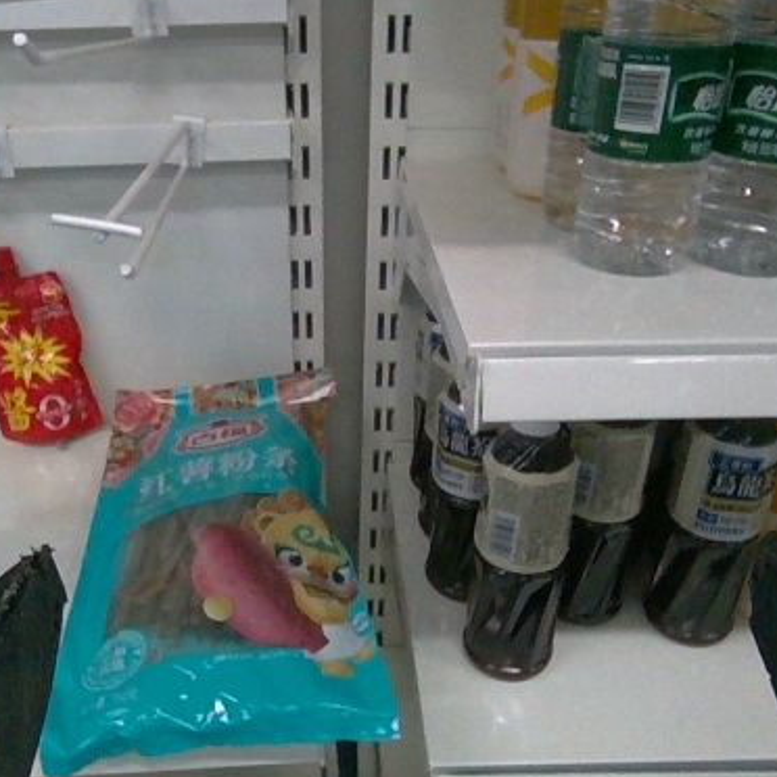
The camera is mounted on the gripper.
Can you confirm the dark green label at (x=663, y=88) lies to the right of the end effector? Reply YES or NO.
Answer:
YES
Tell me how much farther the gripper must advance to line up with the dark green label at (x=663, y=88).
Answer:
It's 349 mm.
